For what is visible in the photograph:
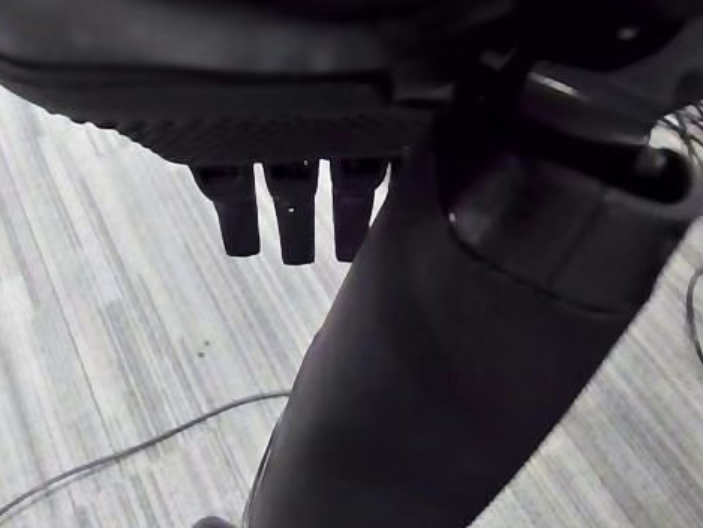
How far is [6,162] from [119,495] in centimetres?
56.8

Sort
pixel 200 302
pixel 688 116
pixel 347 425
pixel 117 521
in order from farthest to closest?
pixel 688 116 → pixel 200 302 → pixel 117 521 → pixel 347 425

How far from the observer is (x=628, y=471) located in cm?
60.6

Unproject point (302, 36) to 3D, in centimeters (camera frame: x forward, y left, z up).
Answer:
(4.7, 0.5, 2.3)

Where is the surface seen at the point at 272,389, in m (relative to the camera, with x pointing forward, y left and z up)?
(0.621, 0.112, -0.174)

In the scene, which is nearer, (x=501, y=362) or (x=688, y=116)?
(x=501, y=362)

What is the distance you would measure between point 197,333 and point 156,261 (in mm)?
134

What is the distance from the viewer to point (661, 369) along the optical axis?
663 mm

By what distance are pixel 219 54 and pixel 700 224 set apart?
3.023ft

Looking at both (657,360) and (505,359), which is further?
(657,360)

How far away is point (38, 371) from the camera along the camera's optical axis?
60.5cm

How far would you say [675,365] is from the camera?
0.666 m

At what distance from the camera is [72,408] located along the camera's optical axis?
590 mm

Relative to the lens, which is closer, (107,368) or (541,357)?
(541,357)

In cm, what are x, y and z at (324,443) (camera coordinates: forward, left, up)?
(8.9, 0.6, -3.6)

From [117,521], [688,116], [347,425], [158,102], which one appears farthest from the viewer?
[688,116]

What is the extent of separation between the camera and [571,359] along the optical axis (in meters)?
0.066

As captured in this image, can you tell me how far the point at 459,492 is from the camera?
0.083 metres

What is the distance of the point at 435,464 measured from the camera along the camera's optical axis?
8.1cm

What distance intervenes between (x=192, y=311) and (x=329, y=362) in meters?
0.617

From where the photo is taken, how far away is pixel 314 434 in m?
0.091

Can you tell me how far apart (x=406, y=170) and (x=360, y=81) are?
0.020 m

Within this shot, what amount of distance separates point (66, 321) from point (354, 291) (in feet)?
2.277
